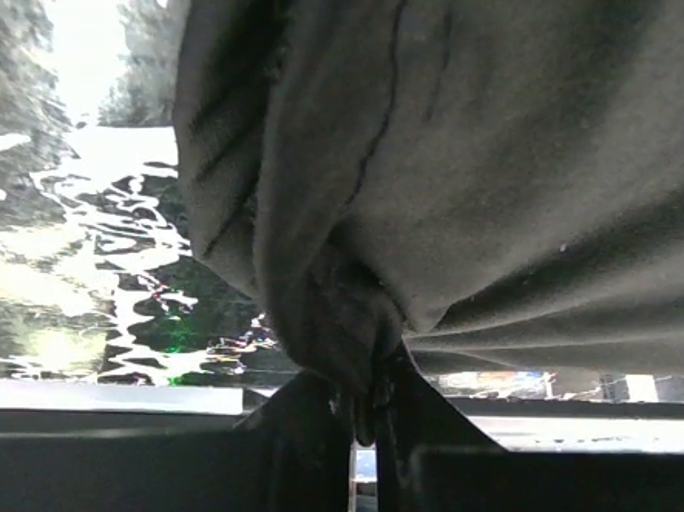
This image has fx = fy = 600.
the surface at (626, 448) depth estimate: 381 mm
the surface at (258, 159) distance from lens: 81 mm
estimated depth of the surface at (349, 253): 107 mm
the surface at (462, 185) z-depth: 88 mm
